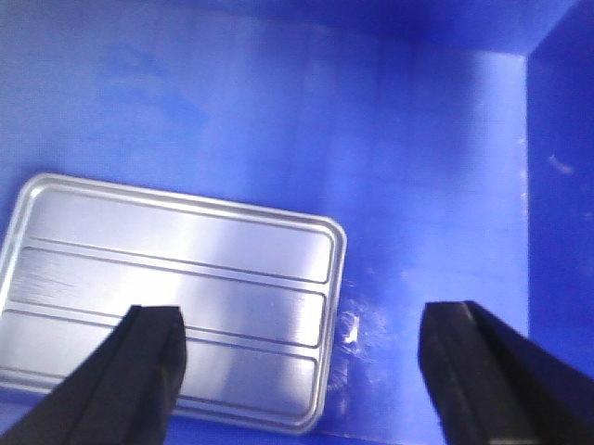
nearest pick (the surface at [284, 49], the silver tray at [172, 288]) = The silver tray at [172, 288].
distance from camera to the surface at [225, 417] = 31.2 cm.
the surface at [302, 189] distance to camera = 35.7 cm.
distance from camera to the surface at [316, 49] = 38.7 cm.
